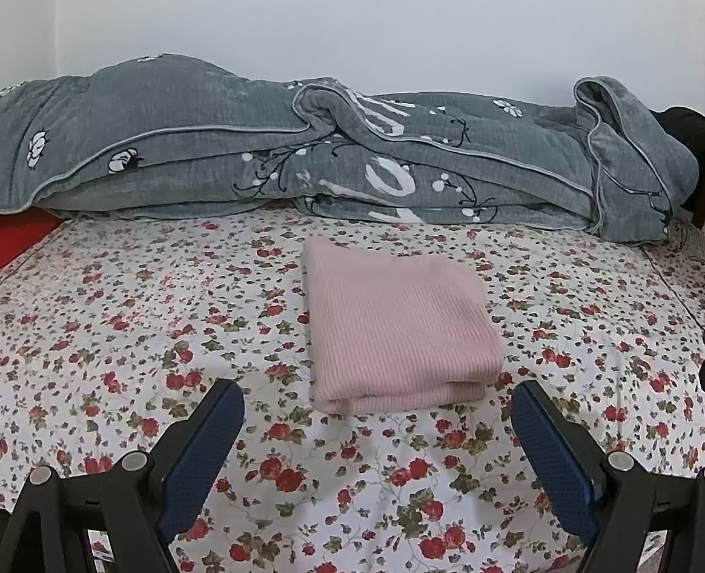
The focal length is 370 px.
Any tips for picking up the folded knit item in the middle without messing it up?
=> Grip all layers together, lift gently.
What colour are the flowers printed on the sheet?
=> The flowers on the sheet are red.
Can you see whether the spot at pixel (661, 319) or the spot at pixel (325, 399) is farther from the camera?
=> the spot at pixel (661, 319)
Can you see whether the pink garment at (392, 328) or the bed at (79, 322) is farther from the camera?
=> the bed
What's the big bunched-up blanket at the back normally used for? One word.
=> Warmth
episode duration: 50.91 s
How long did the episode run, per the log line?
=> The episode ran for 50.91 s.
